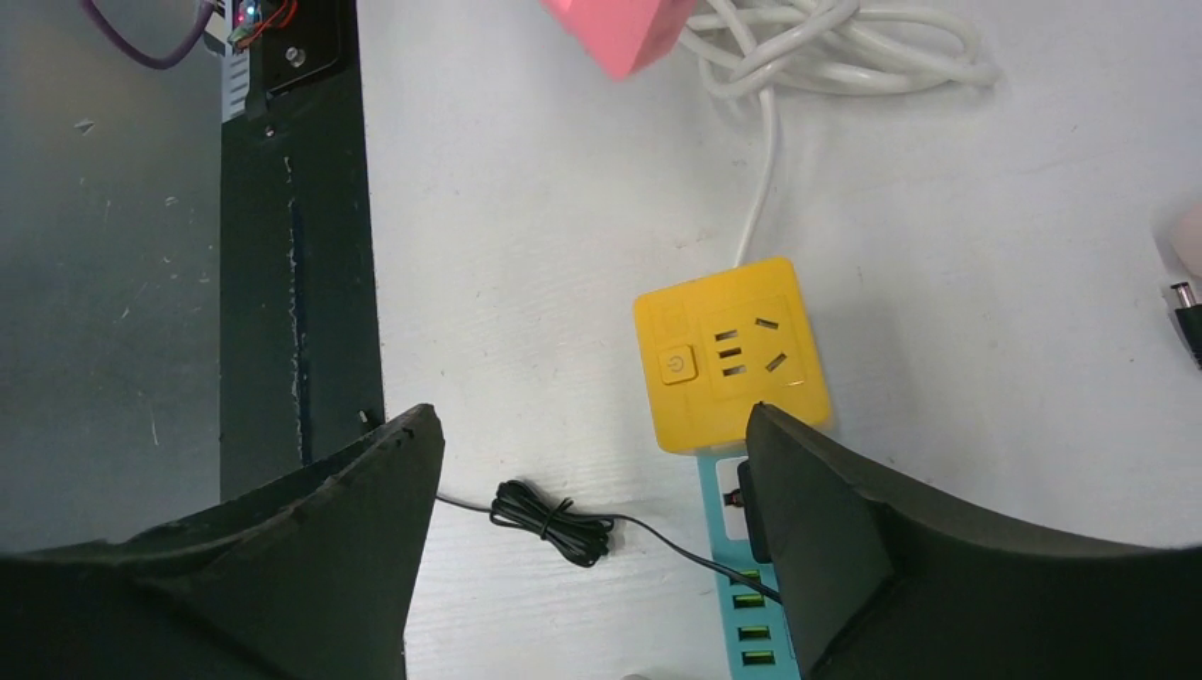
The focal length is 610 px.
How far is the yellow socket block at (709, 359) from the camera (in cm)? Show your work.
Actual size ≈ 5.6 cm
Edges: (645, 373), (813, 339)
Size in the image = √((813 - 645)² + (373 - 339)²) = 171 px
Depth = focal length × actual size / size in the image = 610 × 5.6 / 171 = 20.0 cm
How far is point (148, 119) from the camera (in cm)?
46.9
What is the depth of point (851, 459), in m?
0.105
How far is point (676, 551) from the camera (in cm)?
28.1
